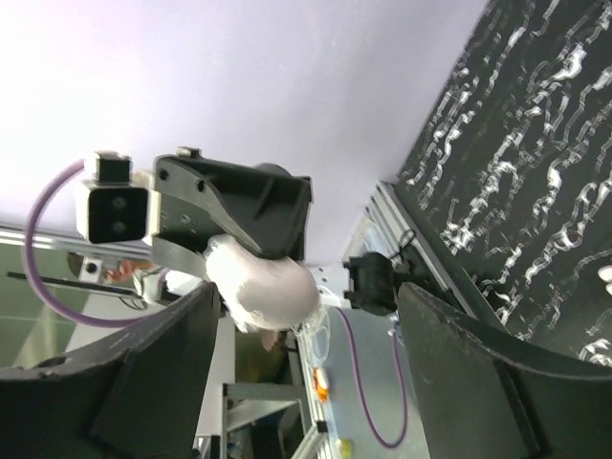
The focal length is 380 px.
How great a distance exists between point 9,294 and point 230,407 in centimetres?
173.3

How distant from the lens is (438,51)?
68.3cm

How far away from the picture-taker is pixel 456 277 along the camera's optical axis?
0.57 m

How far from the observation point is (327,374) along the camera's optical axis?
0.93m

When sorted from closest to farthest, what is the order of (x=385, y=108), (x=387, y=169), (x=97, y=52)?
(x=97, y=52) < (x=385, y=108) < (x=387, y=169)

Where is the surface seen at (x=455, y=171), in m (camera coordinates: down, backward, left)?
(-0.102, -0.616, -0.241)

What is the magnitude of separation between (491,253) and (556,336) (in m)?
0.14

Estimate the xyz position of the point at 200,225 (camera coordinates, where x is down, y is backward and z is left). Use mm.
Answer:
(-6, -252, 74)

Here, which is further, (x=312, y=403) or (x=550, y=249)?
(x=312, y=403)

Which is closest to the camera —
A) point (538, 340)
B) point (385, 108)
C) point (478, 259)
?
point (538, 340)

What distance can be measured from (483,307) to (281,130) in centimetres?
47.9

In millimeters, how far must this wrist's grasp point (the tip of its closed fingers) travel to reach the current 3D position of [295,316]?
16

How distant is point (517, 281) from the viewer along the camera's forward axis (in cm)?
46.8

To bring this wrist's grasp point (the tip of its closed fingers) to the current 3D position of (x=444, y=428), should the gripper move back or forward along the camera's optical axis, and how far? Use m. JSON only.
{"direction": "back", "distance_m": 0.052}

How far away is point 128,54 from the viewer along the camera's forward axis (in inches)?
24.11

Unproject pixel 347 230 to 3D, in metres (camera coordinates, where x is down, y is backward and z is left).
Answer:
(-0.006, -0.919, -0.092)

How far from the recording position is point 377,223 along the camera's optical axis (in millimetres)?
829

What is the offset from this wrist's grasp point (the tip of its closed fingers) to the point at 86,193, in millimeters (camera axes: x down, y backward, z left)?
(-46, -95, 145)

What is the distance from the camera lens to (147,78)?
2.098ft

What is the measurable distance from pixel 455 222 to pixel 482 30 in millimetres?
322

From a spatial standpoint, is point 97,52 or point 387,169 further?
point 387,169

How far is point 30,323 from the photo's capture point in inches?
108.22

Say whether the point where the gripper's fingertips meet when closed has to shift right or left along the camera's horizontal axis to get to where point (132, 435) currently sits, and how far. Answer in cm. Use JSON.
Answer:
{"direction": "left", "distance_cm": 3.5}

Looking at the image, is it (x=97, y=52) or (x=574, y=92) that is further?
(x=97, y=52)

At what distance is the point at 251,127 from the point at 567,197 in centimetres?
53.1

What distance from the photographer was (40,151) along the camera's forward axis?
26.89 inches

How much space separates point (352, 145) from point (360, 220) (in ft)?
0.66
